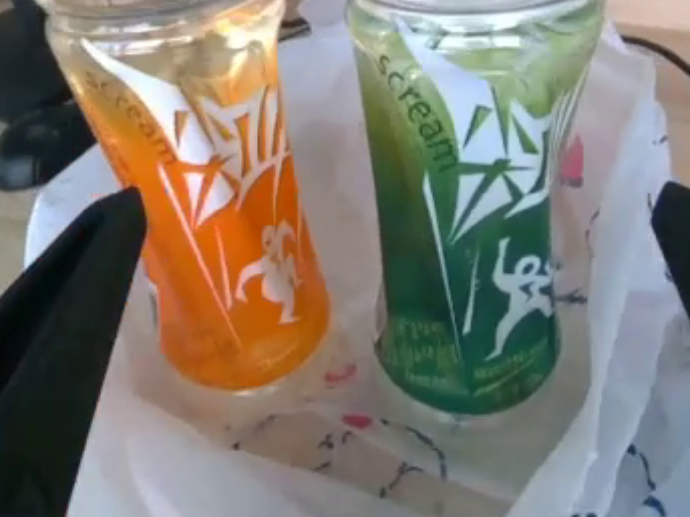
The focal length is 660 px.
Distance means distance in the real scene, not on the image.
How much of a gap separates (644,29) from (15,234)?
1.510 ft

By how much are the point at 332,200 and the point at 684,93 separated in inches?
10.14

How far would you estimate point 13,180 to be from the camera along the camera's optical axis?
37.4 cm

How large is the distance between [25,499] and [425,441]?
0.534ft

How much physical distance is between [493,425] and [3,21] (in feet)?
1.87

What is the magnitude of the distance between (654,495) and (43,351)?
0.18 m

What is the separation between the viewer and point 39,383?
8.0 centimetres

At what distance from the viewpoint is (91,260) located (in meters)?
0.10

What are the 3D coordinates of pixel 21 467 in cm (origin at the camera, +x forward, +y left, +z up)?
(7.7, 3.7, -2.4)

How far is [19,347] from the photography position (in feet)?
0.28

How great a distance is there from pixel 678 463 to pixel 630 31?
40.6 cm

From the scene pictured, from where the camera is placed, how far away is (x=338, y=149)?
32.4cm

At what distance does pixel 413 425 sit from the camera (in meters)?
0.23

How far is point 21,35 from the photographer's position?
55.1cm

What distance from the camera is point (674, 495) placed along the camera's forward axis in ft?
0.63

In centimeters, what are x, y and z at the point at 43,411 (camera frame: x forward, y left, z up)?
(8.2, 3.7, -1.9)

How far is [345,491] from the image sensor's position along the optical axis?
0.21m

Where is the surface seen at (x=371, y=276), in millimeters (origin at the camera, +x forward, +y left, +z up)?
(286, -12, -8)
